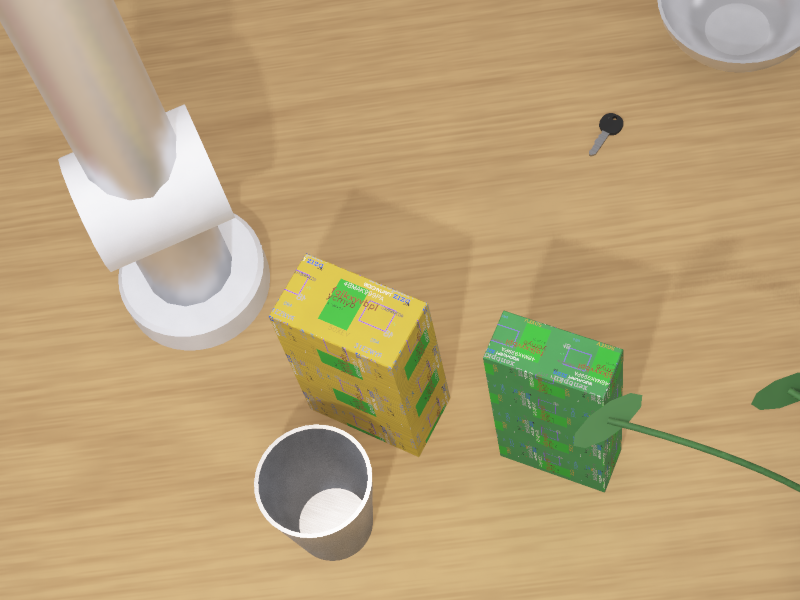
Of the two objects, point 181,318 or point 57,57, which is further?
point 181,318

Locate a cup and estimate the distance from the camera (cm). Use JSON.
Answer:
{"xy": [317, 490], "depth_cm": 119.0}

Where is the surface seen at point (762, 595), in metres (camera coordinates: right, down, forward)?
(0.266, 0.217, 1.119)

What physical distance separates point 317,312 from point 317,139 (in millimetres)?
311

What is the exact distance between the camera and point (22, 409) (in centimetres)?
126.2

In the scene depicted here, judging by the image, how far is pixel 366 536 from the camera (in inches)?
45.66

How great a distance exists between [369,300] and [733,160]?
15.26 inches

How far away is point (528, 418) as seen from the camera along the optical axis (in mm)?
1094

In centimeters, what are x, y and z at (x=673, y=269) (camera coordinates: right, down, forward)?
(22.3, -2.5, 124.7)

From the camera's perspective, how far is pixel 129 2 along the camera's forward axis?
144.1cm

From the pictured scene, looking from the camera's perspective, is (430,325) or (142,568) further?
(142,568)

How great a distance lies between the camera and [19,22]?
0.951m

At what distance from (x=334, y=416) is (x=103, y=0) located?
1.304 ft

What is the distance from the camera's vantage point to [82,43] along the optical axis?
0.973 metres

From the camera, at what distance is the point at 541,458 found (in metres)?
1.158

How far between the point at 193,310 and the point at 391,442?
19.7cm

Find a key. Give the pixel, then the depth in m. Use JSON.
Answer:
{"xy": [607, 130], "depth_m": 1.309}

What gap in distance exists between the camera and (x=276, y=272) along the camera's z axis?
129.1cm

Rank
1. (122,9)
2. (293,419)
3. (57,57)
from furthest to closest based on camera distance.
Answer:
(122,9) → (293,419) → (57,57)
